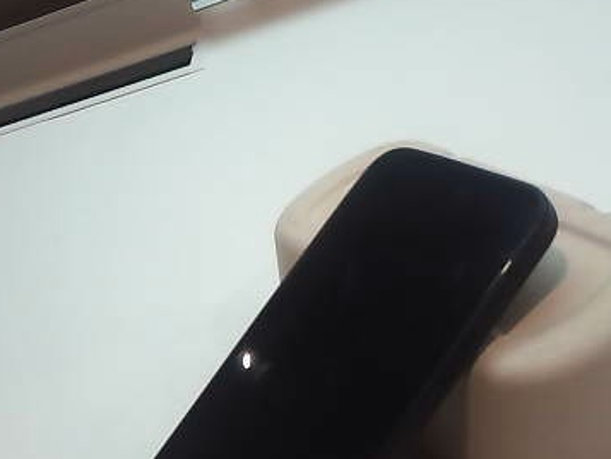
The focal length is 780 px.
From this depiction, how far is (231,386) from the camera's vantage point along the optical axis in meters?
0.26

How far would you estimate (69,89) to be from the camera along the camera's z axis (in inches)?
27.77

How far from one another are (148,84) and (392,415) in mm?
486

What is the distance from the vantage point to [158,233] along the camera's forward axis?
445 mm

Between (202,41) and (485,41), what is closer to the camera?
(485,41)

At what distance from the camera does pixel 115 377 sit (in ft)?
1.16

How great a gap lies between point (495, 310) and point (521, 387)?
2.2cm

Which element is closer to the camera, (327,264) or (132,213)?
(327,264)

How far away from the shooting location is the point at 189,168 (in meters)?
0.50

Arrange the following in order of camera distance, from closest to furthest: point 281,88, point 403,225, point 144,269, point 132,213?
point 403,225, point 144,269, point 132,213, point 281,88

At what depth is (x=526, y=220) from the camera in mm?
232

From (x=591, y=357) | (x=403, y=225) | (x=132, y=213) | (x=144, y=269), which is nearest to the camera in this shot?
(x=591, y=357)

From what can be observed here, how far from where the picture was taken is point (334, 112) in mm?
495

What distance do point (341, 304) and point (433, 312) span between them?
32 mm

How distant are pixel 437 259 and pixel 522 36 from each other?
30.4 cm

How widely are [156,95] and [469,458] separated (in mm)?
456

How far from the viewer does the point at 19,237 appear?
1.634 feet

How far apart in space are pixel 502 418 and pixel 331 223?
0.09 metres

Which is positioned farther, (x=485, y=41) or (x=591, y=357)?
(x=485, y=41)

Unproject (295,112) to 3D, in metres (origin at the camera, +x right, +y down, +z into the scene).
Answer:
(-0.007, -0.078, 0.514)

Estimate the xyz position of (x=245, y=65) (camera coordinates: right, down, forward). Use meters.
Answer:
(-0.047, -0.128, 0.608)

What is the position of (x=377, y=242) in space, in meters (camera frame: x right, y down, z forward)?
(0.023, 0.004, 0.254)

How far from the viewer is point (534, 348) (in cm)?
22.1
